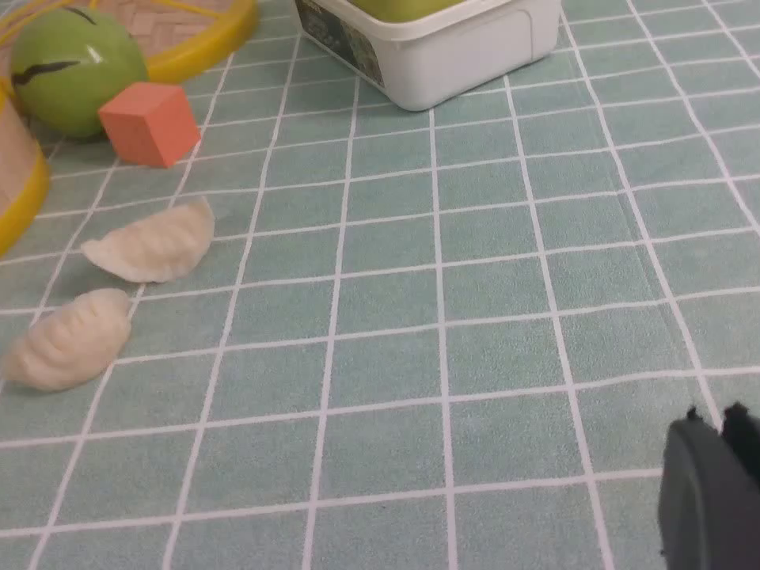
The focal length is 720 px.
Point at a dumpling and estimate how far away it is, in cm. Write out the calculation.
Pixel: (70, 345)
Opposite edges: (51, 314), (91, 379)
Apparent span = sqrt((91 - 51)^2 + (379 - 314)^2) = 76 px
Real span: about 3.3 cm
Distance = focal length * real span / apparent span = 720 * 3.3 / 76 = 31.3 cm
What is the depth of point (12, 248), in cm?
40.1
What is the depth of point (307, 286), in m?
0.352
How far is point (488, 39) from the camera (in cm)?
44.4
